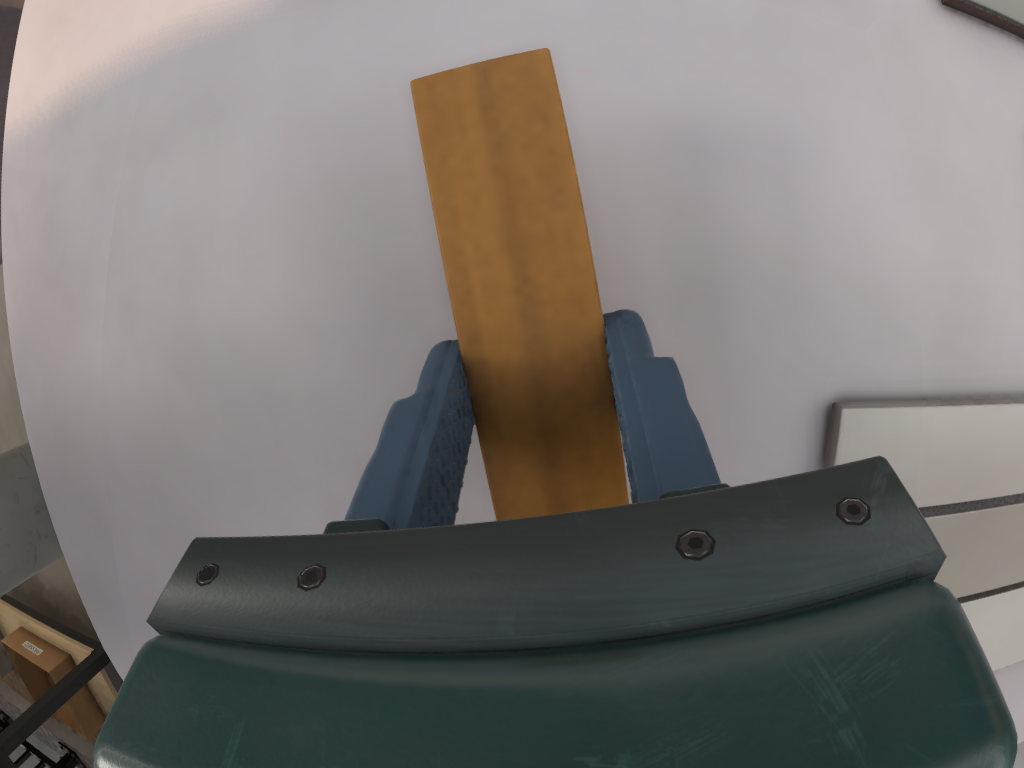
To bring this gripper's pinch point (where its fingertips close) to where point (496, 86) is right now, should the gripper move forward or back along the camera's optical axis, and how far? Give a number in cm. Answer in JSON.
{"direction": "back", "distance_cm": 2.8}

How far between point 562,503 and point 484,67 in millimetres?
125

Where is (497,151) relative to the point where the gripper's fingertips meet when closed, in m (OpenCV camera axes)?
(-0.012, -0.053, -0.023)

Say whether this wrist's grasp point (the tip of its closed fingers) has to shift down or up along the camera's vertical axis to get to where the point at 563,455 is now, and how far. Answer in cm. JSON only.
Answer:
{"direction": "down", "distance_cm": 2.9}

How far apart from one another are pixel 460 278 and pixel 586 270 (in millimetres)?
34

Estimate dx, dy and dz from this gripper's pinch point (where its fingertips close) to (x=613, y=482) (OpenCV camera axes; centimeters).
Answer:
(2.1, 3.7, -0.8)

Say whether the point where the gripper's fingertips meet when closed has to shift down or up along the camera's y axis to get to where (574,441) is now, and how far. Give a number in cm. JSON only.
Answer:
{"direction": "down", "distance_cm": 2.4}

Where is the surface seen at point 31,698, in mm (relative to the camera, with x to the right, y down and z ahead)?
(-2108, 1380, 1283)

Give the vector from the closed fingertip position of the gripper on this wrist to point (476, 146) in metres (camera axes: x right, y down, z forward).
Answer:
(-0.017, -0.055, -0.023)

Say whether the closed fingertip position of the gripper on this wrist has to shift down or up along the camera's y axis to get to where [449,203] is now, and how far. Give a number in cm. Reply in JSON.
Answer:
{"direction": "up", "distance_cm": 4.0}

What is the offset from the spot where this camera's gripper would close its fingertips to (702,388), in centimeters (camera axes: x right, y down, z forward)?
(6.9, 1.0, 5.0)

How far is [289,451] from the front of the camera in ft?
0.774

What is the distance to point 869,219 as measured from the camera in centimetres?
17.6

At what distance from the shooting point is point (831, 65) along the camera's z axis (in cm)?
16.3

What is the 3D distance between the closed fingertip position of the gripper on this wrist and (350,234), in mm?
110

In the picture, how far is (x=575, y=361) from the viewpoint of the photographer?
13.9cm

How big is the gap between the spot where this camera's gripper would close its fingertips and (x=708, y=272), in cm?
8.7

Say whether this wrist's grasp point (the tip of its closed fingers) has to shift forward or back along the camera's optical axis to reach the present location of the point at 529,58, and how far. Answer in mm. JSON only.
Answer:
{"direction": "back", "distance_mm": 31}

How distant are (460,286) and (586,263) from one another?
0.112 ft

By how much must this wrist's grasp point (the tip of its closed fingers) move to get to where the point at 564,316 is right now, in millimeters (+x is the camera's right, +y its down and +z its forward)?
(6, -9, -16)
